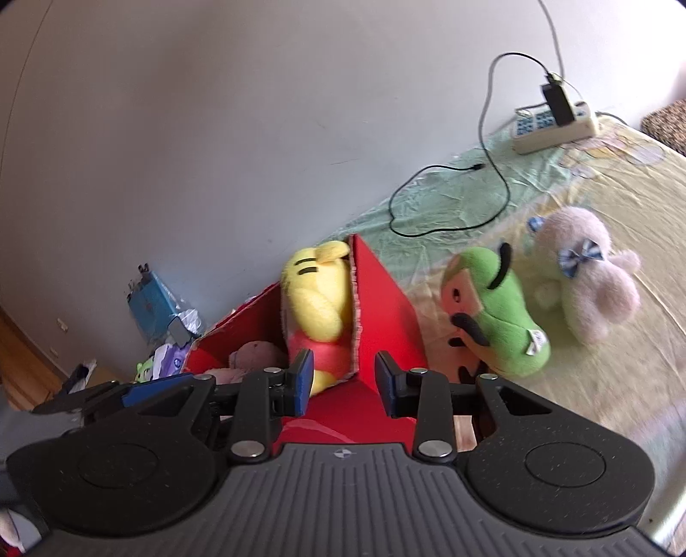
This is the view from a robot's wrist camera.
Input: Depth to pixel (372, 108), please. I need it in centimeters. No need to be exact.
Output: 58cm
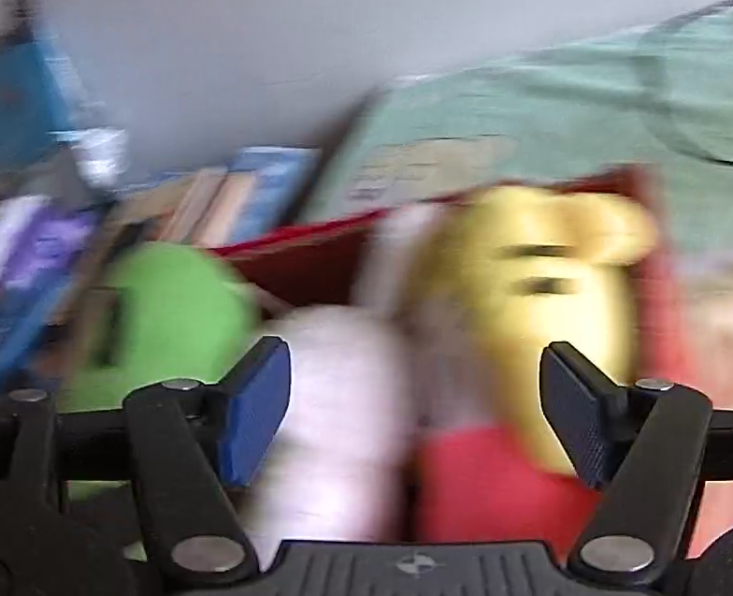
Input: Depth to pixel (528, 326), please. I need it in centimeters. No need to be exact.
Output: 21cm
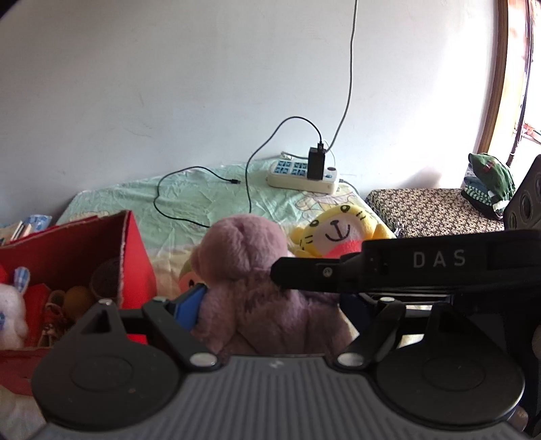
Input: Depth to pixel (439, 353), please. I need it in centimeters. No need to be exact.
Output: 6cm
